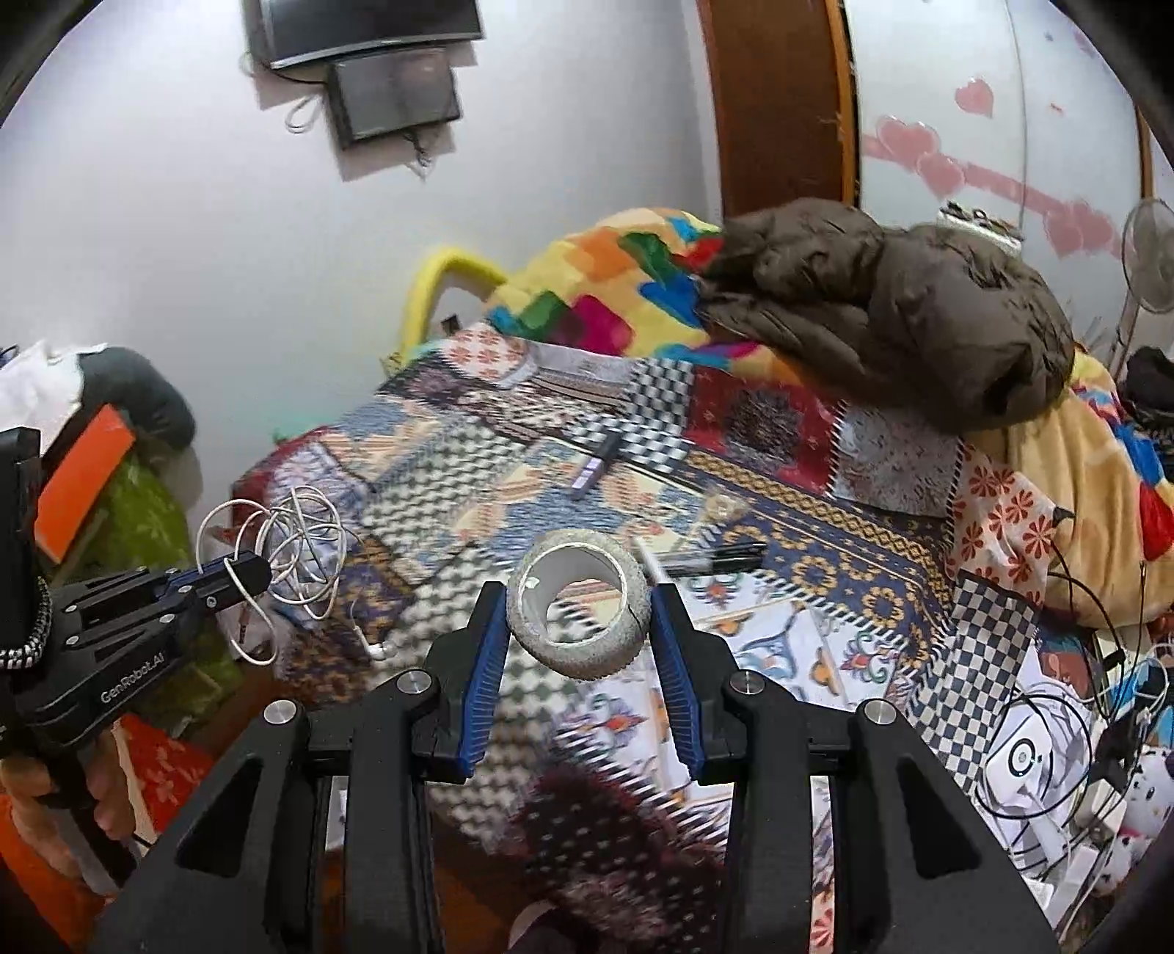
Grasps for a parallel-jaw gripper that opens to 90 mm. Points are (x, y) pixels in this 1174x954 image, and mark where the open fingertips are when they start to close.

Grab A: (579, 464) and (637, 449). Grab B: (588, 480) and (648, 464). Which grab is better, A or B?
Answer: A

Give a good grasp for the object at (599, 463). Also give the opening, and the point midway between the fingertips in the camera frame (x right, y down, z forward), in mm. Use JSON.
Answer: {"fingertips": [[577, 462], [622, 477]], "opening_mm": 57, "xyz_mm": [29, -17, 490]}

